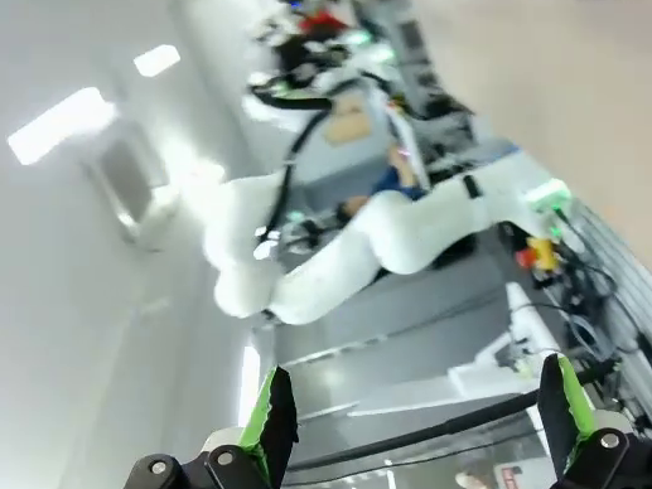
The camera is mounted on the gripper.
Report the depth value at the surface at [385, 327]. (Unit: m)
3.55

At what distance from the camera does the surface at [220, 400] appear, in m?
2.88

When you look at this picture and think about how far things are from the camera, which would you say is nearer, the surface at [138, 136] or the surface at [28, 37]?
surface at [28, 37]

At what distance from the camera does the surface at [34, 477] appear, in m?
1.34

How much farther into the scene does the surface at [226, 245] lie than the surface at [623, 223], in m?
0.41

How far are the surface at [220, 400] and the surface at [623, 223] from each other, in m?
2.89

